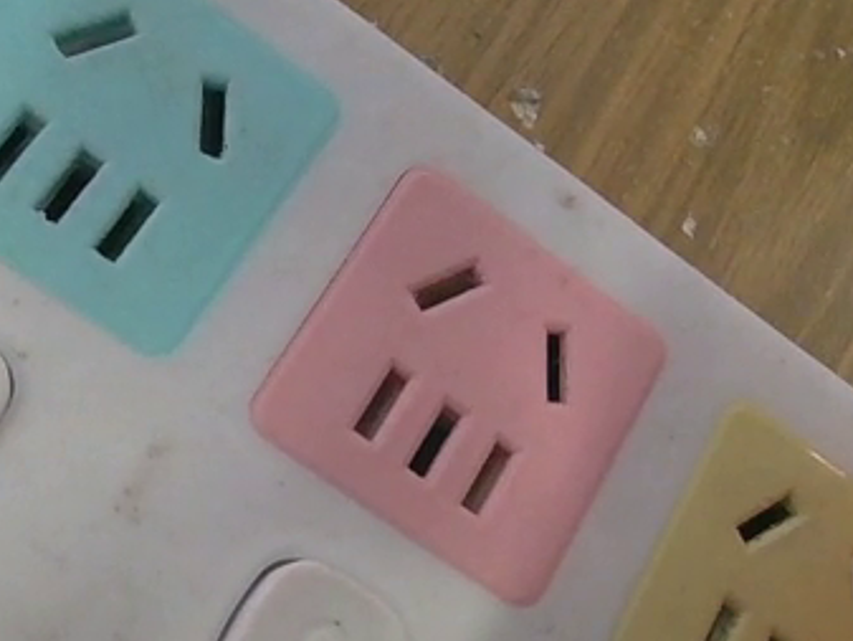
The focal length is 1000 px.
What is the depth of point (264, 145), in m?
0.094
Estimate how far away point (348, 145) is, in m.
0.097
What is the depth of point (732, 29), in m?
0.153
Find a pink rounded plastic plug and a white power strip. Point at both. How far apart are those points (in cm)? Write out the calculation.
Pink rounded plastic plug: at (464, 383), depth ≈ 9.5 cm
White power strip: at (69, 510), depth ≈ 8.3 cm
Offset across the image ≈ 3.7 cm
Depth offset = 9.5 - 8.3 = 1.2 cm
Distance = √(offset across the image² + depth offset²) = √(3.7² + 1.2²) = 3.9 cm
